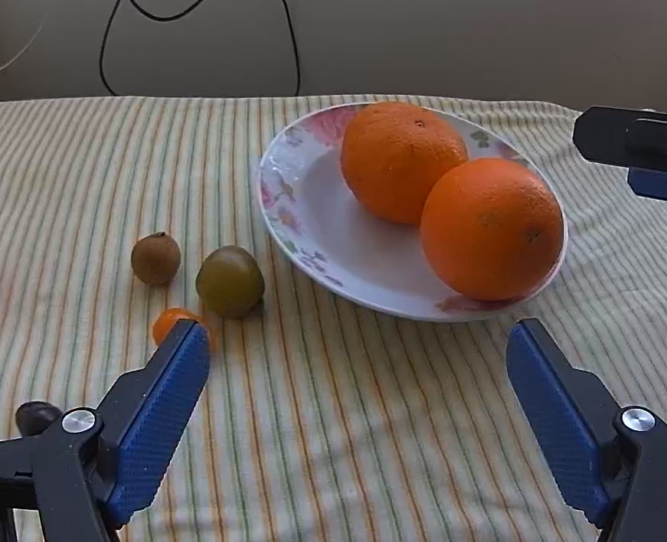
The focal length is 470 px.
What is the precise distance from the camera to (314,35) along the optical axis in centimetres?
50.8

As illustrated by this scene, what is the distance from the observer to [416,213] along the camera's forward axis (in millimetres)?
245

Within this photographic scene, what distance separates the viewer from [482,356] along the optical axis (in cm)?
22.2

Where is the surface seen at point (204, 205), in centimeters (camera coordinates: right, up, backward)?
(-7.7, 3.7, -27.1)

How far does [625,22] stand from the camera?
517mm

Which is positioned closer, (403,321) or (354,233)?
(403,321)

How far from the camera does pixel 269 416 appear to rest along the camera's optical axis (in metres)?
0.192

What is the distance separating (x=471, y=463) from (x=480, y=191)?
0.115 m

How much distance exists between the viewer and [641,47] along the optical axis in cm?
55.2

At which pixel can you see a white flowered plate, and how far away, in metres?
(291,196), 0.252 metres

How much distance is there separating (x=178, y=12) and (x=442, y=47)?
330mm

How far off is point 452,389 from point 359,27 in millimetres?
456

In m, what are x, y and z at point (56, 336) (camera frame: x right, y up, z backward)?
(-0.136, -0.037, -0.202)

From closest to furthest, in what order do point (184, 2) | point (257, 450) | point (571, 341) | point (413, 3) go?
point (257, 450), point (571, 341), point (184, 2), point (413, 3)

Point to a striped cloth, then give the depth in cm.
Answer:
(338,455), 18.3 cm

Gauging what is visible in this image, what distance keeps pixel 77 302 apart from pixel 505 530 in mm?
223

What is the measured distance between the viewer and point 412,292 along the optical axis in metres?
0.226

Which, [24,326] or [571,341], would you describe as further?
[571,341]

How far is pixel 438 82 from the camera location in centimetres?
57.6
